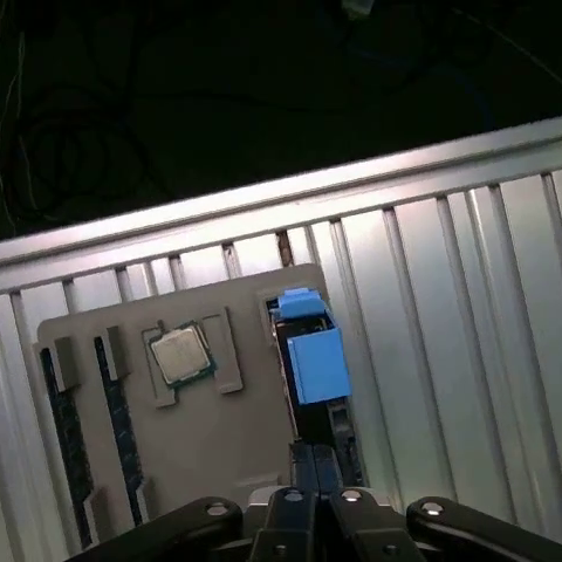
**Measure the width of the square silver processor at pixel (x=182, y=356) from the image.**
about 35 millimeters

